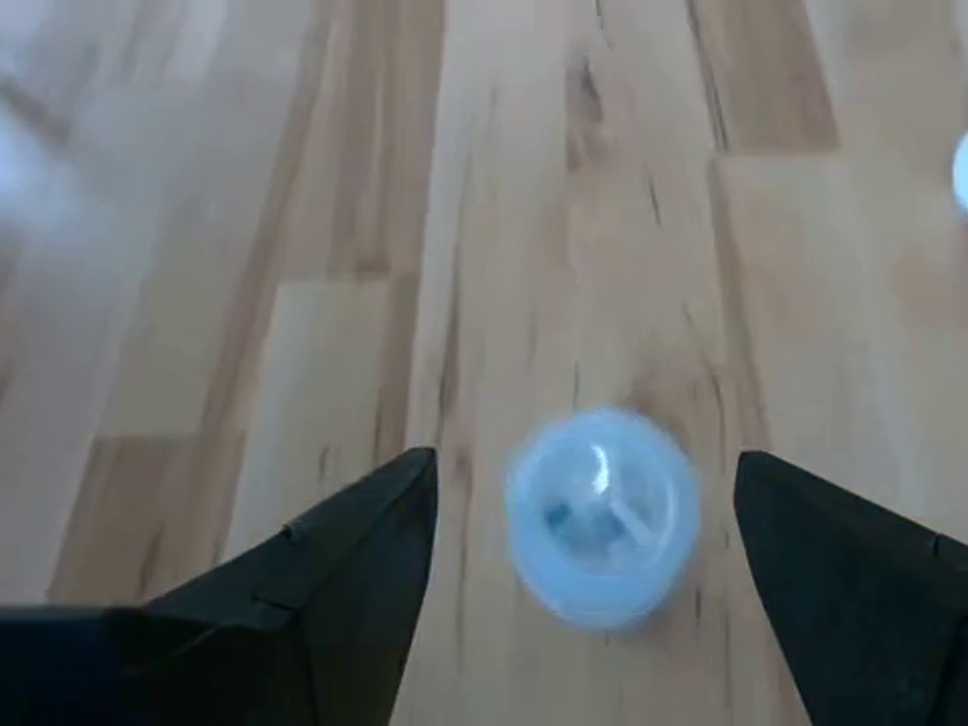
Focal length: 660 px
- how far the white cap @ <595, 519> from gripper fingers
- 7 millimeters
